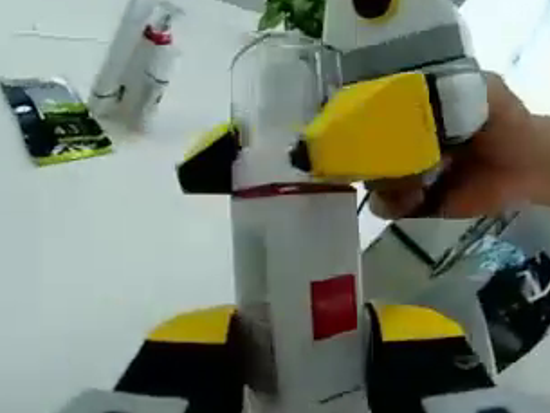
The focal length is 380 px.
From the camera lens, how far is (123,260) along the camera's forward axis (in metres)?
0.34

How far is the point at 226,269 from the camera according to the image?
16.16 inches

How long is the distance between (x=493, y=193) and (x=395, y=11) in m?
0.12

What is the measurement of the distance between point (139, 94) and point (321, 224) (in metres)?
0.43

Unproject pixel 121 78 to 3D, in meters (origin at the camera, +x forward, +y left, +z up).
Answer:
(0.432, 0.196, 0.152)

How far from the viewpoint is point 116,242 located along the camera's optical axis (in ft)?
1.14

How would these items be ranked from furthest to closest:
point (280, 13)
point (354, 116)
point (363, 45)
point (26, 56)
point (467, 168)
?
1. point (280, 13)
2. point (26, 56)
3. point (467, 168)
4. point (363, 45)
5. point (354, 116)

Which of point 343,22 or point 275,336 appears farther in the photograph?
point 343,22

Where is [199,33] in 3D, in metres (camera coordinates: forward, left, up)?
(0.979, 0.222, 0.478)

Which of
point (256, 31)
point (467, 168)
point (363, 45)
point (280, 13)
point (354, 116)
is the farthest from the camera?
point (256, 31)

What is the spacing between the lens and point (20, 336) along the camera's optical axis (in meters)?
0.23

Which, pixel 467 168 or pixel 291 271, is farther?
pixel 467 168

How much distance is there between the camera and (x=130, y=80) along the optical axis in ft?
1.45

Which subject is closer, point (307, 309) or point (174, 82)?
point (307, 309)

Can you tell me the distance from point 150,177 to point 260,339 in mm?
385

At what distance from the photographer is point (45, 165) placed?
352mm

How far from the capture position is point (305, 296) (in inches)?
3.63

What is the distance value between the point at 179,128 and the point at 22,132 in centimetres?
25.6

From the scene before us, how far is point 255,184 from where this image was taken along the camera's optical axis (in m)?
0.10

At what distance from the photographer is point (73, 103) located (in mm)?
439

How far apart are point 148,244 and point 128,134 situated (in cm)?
18.1

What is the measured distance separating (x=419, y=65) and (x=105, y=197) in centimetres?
33.3

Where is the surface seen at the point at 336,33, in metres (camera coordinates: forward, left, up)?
(0.184, -0.032, 0.090)
